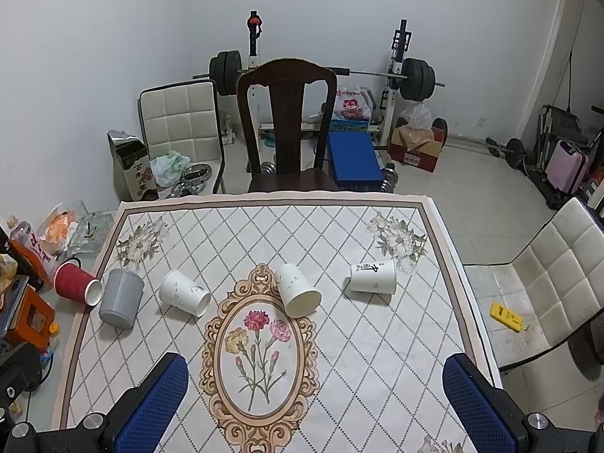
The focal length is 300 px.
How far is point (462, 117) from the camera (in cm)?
232.3
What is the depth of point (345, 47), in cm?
181.0
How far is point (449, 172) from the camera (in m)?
2.198
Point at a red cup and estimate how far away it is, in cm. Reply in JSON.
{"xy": [75, 283], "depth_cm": 52.0}
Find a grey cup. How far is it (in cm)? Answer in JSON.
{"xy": [121, 299], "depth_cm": 50.7}
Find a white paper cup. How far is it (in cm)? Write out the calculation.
Pixel: (299, 297)
Opposite edges: (275, 272), (311, 312)
Size in pixels = √((311 - 275)² + (312 - 272)²) = 54 px
Physical size ≈ 10.4 cm
Distance from the camera = focal length × physical size / size in pixels = 300 × 10.4 / 54 = 57.8 cm
